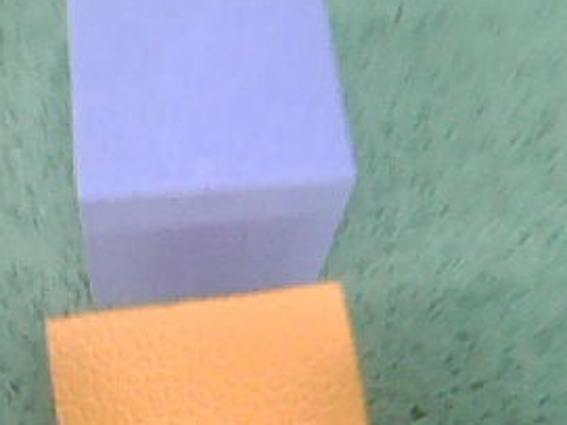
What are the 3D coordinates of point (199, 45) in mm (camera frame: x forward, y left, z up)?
(232, 19, 38)

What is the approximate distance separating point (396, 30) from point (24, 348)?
0.477 feet

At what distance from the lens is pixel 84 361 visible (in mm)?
198

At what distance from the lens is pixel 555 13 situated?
322mm

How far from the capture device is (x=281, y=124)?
22.5 centimetres

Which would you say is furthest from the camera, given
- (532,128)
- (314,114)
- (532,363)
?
(532,128)

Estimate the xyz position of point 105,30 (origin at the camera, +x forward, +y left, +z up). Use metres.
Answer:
(0.231, 0.041, 0.042)

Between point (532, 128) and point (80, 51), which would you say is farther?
point (532, 128)

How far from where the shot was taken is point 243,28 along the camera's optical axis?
0.770 ft

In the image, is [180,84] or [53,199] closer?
[180,84]

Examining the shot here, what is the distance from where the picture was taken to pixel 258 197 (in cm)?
22.3

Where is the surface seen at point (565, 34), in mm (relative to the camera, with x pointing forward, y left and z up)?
(319, -86, 54)

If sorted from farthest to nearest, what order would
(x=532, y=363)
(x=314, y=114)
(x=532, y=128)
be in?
(x=532, y=128) → (x=532, y=363) → (x=314, y=114)

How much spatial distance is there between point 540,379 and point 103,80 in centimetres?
13.5

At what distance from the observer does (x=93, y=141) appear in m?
0.22

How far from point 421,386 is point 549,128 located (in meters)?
0.09

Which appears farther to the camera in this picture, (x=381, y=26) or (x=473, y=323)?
(x=381, y=26)

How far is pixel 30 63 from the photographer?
296mm

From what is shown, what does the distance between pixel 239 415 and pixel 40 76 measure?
0.14 m

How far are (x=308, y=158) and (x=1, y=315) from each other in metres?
0.10

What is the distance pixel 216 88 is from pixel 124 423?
7.7 cm

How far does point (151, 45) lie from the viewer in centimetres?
23.1

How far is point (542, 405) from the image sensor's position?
0.27 metres
